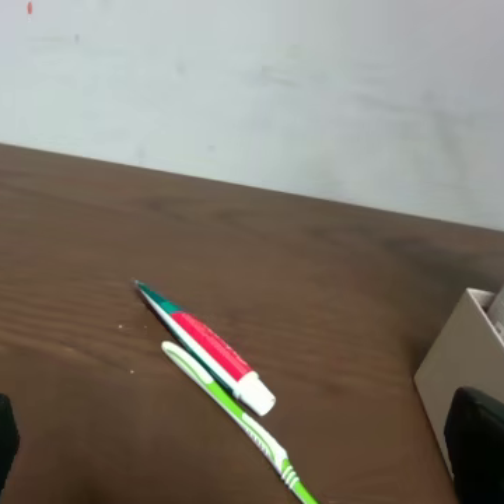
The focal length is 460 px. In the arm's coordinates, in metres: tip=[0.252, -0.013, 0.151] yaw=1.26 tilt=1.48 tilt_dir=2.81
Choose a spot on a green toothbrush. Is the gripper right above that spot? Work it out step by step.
Green toothbrush: at (275, 452)
Where the gripper would land: below the image
Gap right in the image ≈ 0.068 m
Gap up in the image ≈ 0.107 m
Image right, in the arm's axes = (cos(yaw), sin(yaw)) = (cos(1.26), sin(1.26)) = (0.306, 0.952)
Image up, in the arm's axes = (-sin(yaw), cos(yaw)) = (-0.952, 0.306)
Move = gap right * image right + gap up * image up = 0.068 * (0.306, 0.952) + 0.107 * (-0.952, 0.306) = (-0.081, 0.097) m
Goal = tip + move = (0.252, -0.013) + (-0.081, 0.097) = (0.171, 0.084) m
Distance to move = sqrt((-0.081)^2 + 0.097^2) = 0.126 m
Lined up (within 0.02 m)? 0.126 >= 0.02, so no
